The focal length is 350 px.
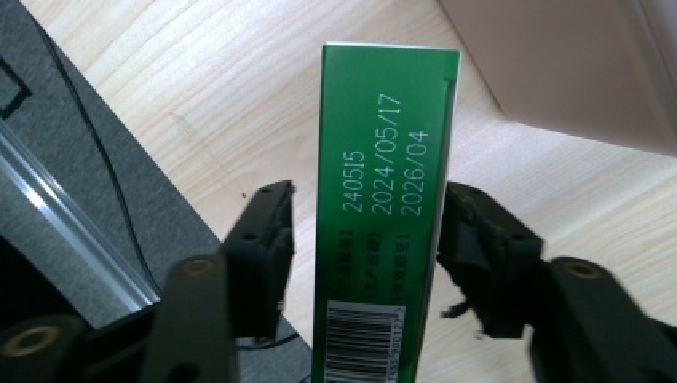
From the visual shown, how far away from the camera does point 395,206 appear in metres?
0.069

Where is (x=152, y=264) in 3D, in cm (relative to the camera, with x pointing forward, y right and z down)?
(95.5, -51.5, 20.1)

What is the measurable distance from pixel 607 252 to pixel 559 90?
0.525 feet

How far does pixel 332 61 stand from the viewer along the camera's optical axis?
6.8 centimetres

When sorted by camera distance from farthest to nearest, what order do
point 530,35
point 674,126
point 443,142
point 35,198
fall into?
point 35,198 → point 530,35 → point 674,126 → point 443,142

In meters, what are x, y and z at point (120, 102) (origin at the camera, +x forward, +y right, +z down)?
(0.216, -0.137, -0.056)

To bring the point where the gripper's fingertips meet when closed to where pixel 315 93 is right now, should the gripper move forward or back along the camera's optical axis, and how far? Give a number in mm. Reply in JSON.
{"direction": "forward", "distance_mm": 96}

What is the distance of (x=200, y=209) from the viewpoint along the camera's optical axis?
0.762 feet

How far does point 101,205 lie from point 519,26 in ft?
3.456

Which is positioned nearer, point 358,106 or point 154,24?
point 358,106

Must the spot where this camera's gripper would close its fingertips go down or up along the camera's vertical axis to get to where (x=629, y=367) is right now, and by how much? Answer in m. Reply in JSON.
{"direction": "down", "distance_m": 0.017}

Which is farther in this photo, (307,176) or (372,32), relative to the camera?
(307,176)

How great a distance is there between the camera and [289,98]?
8.29 inches

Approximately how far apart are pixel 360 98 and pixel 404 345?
56 millimetres

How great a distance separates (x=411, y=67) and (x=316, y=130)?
15.0 centimetres

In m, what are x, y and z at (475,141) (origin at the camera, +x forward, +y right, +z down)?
(0.213, 0.084, -0.031)

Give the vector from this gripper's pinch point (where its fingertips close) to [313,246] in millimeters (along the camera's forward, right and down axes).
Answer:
(123, -26, 30)

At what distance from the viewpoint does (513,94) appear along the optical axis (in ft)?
0.573

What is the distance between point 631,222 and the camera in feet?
0.736

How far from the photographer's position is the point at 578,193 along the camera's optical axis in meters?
0.220

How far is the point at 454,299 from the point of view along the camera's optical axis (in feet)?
0.800

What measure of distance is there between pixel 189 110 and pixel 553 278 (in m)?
0.212

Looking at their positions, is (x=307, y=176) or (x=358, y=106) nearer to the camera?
(x=358, y=106)

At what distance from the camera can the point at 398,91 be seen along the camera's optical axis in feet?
0.242

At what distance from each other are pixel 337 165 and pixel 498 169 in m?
0.172

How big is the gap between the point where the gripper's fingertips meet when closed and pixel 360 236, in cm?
3.0

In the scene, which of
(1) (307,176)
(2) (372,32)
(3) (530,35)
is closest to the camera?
(3) (530,35)
